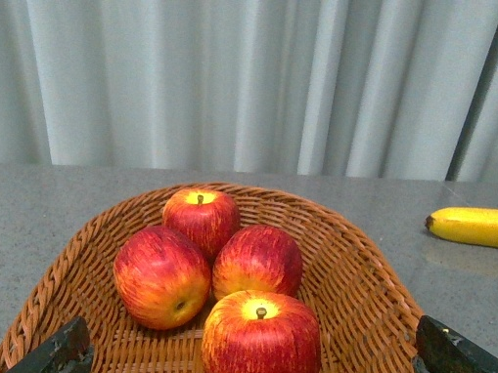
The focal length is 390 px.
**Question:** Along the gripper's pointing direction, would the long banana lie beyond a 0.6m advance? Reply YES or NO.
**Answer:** NO

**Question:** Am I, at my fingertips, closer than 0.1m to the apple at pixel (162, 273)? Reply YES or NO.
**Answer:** NO

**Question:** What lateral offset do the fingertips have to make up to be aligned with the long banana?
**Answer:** right: 0.277m

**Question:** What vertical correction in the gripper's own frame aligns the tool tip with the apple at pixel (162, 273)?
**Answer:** down: 0.084m

